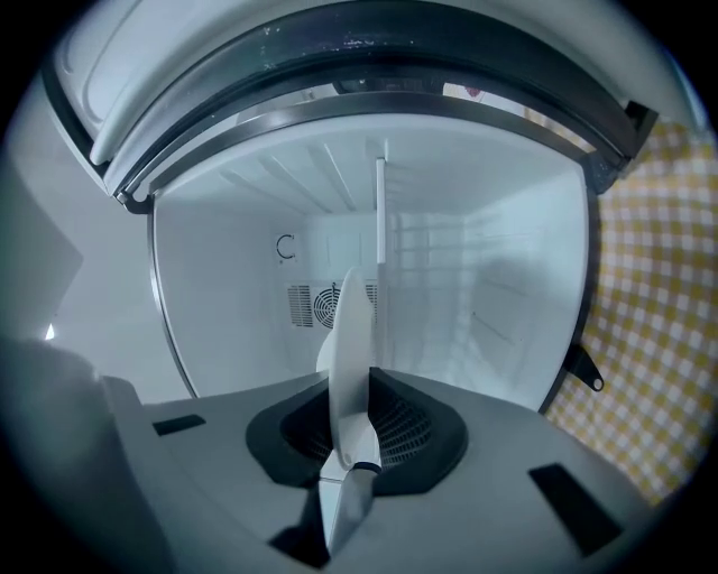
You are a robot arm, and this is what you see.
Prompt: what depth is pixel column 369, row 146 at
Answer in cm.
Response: 9.7

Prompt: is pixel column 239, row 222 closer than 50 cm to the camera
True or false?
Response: True.

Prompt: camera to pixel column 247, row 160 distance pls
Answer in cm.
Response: 9.6

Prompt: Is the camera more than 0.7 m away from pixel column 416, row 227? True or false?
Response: False.

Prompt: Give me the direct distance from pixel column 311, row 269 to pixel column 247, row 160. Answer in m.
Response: 0.224

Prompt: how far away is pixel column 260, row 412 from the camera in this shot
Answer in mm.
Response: 51

